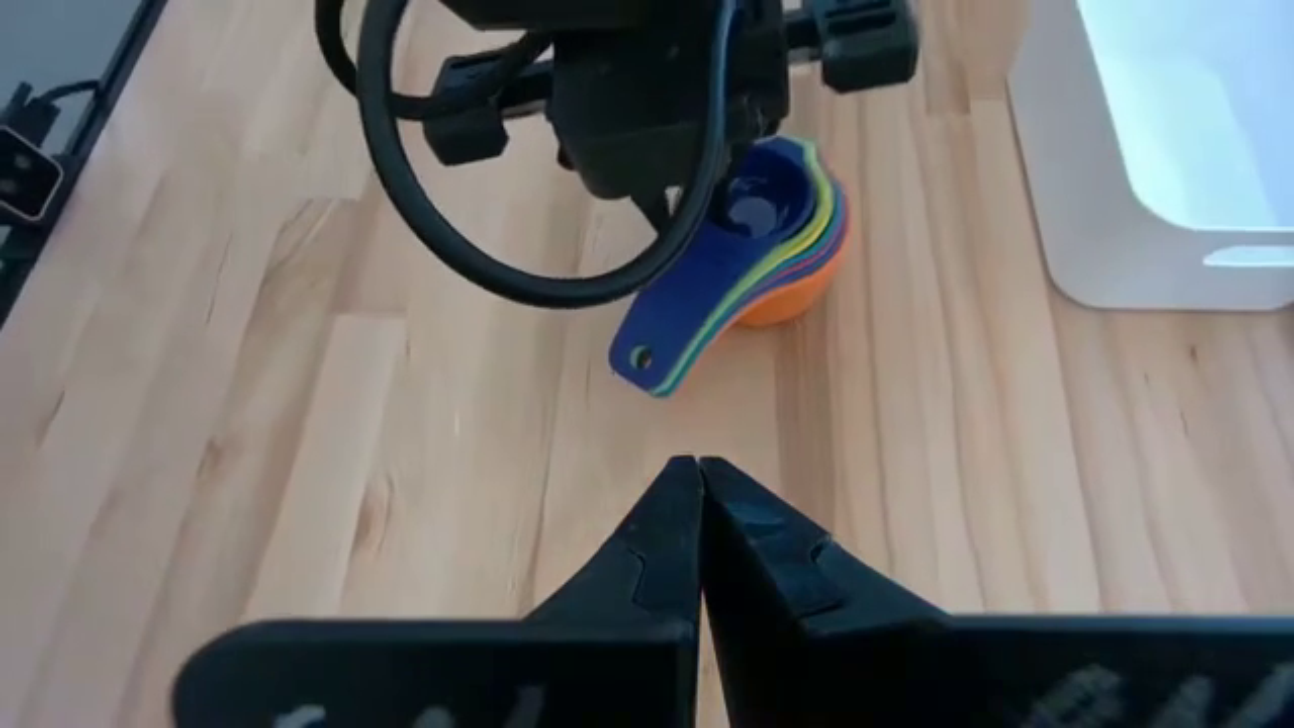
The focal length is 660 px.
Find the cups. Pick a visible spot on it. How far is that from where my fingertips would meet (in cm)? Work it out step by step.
Where the fingertips would meet: at (706, 481), depth ≈ 10.9 cm
Cups: at (779, 227), depth ≈ 29.7 cm
Ahead = object depth - fingertip depth = 29.7 - 10.9 = 18.8 cm
Right of the fingertips ≈ 5.2 cm
Down from the fingertips ≈ -8.3 cm
Distance = √(ahead² + right² + down²) = √(18.8² + 5.2² + (-8.3)²) = 21.2 cm
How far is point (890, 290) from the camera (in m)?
0.356
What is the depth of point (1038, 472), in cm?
31.4
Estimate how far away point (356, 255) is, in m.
0.384
